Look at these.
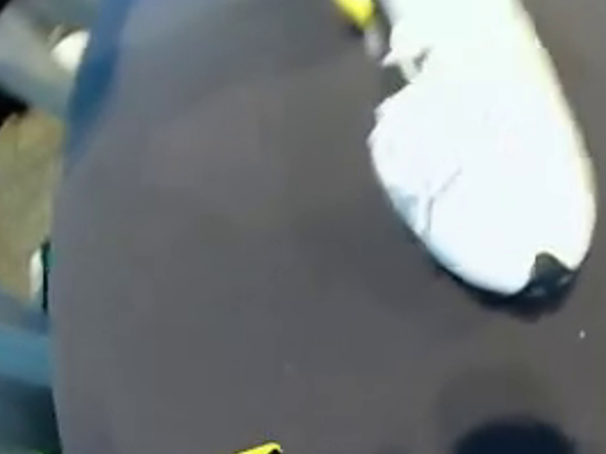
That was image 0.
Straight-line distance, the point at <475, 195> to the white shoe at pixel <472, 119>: 37 millimetres.
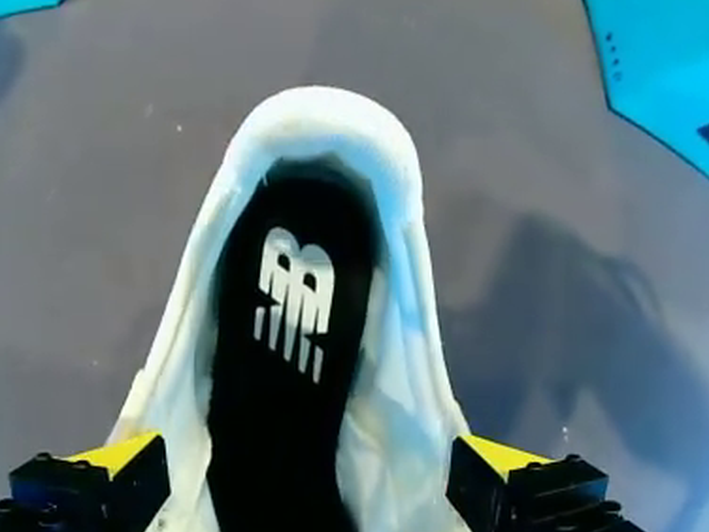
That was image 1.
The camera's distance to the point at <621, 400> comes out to 242 millimetres.
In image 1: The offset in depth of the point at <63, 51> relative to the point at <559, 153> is -66 millimetres.
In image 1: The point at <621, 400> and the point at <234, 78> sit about 340 millimetres from each other.
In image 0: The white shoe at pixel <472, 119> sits 217 millimetres from the camera.
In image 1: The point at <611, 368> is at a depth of 239 millimetres.
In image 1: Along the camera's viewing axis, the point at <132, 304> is 176 millimetres out.
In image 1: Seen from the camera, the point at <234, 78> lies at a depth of 193 millimetres.
